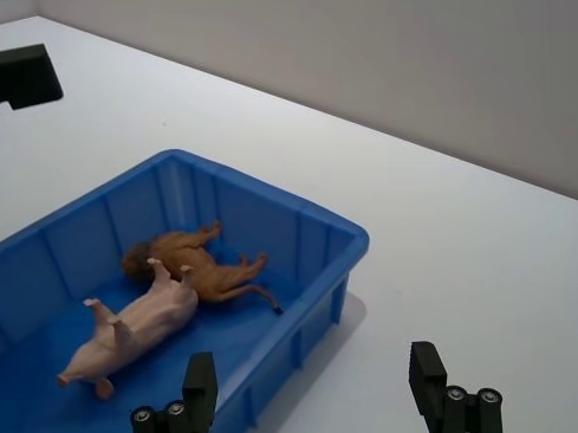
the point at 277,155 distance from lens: 49.7 centimeters.
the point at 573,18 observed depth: 38.9 centimeters.
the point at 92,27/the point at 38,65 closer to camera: The point at 38,65.
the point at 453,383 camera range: 29.3 centimeters.
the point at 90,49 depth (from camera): 70.2 centimeters.
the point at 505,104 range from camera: 45.7 centimeters.
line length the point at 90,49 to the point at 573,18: 62.1 centimeters.
